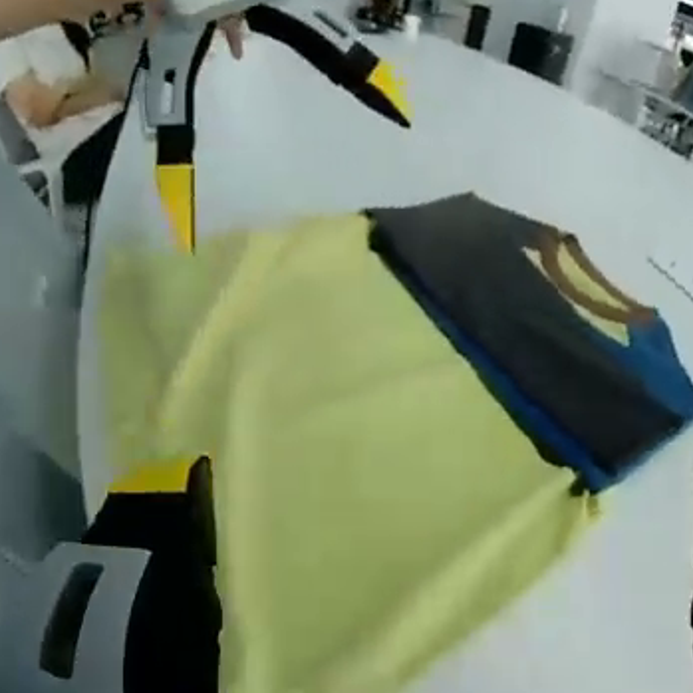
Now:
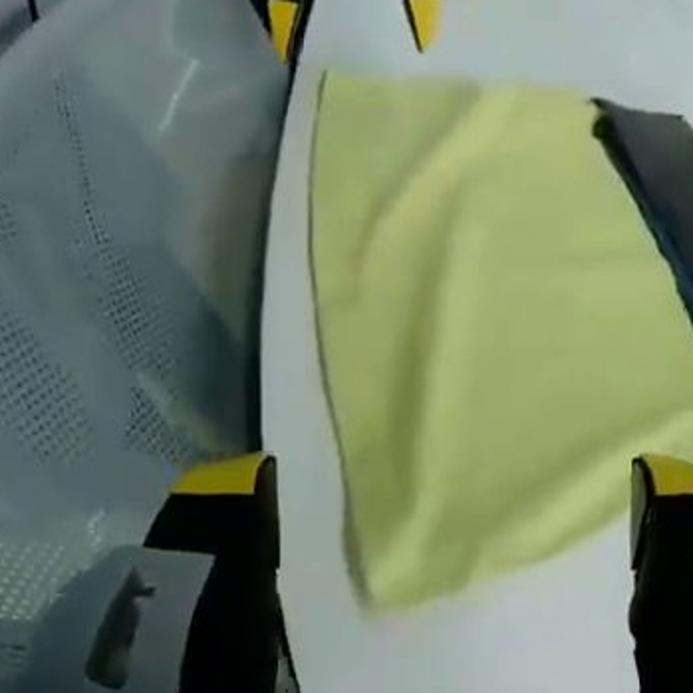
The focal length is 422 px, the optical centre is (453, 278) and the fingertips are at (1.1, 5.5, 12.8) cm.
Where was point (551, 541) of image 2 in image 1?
[396, 671]
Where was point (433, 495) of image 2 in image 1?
[262, 651]
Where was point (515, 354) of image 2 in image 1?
[308, 502]
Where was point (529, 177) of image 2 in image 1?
[299, 315]
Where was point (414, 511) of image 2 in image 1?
[245, 670]
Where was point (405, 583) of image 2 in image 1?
out of view
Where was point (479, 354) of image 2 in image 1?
[272, 511]
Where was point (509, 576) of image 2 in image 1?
out of view
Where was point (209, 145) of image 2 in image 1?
[21, 350]
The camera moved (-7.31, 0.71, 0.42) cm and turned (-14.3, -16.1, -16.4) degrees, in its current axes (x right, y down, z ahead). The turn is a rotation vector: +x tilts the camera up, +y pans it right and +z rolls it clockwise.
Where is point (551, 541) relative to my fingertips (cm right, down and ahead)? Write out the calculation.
Match in image 1: (396, 671)
Lens distortion: too large to triangulate
Depth by eye ≈ 16.8 cm
Right of the camera ≈ 4.6 cm
Down from the camera ≈ 12.5 cm
Offset = (right, down, depth) − fingertips = (4.6, 12.5, 16.8) − (1.1, 5.5, 12.8) = (3.5, 7.0, 4.0) cm
Between the fingers? no
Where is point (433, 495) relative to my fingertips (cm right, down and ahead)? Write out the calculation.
Match in image 1: (262, 651)
Lens distortion: too large to triangulate
Depth by eye ≈ 16.9 cm
Right of the camera ≈ -0.9 cm
Down from the camera ≈ 9.6 cm
Offset = (right, down, depth) − fingertips = (-0.9, 9.6, 16.9) − (1.1, 5.5, 12.8) = (-2.0, 4.1, 4.1) cm
Between the fingers? no
